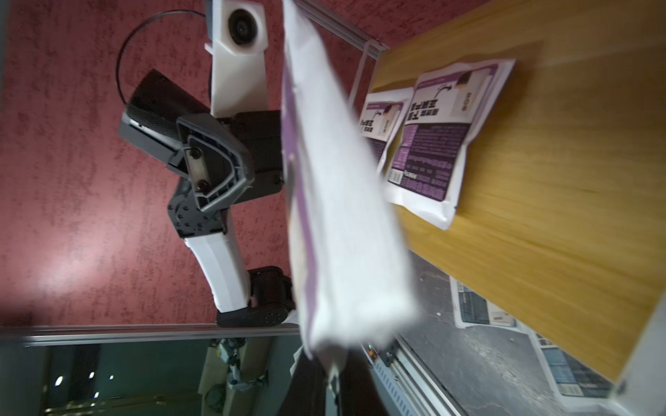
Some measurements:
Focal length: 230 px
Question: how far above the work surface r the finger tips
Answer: The fingertips are 11.1 cm off the work surface.

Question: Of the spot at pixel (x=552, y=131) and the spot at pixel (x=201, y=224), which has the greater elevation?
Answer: The one that's higher is the spot at pixel (x=201, y=224).

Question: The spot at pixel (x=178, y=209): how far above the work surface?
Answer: Measured up from the work surface, the spot at pixel (x=178, y=209) is at 19.7 cm.

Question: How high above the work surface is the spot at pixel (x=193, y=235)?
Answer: Relative to the work surface, the height of the spot at pixel (x=193, y=235) is 17.6 cm.

